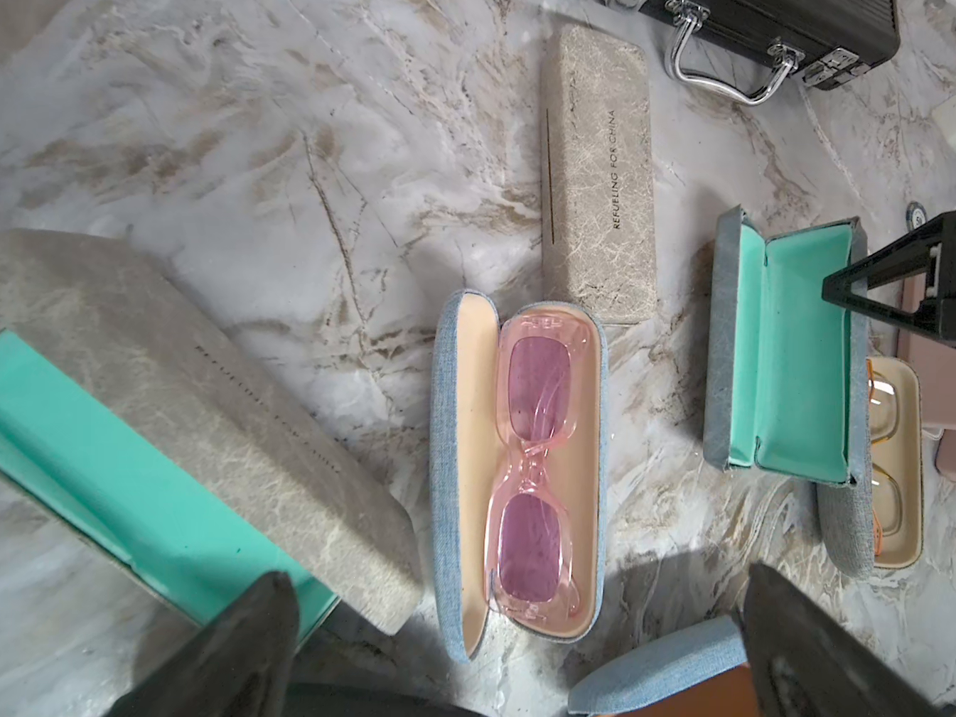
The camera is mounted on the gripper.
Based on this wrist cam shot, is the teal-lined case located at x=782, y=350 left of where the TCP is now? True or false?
false
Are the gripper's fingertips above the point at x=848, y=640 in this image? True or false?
True.
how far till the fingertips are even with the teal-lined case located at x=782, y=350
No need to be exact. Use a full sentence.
Looking down the gripper's axis, the fingertips are behind the teal-lined case located at x=782, y=350 by 9 inches.
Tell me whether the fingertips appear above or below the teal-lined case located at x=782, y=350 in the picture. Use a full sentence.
The fingertips appear below the teal-lined case located at x=782, y=350 in the picture.
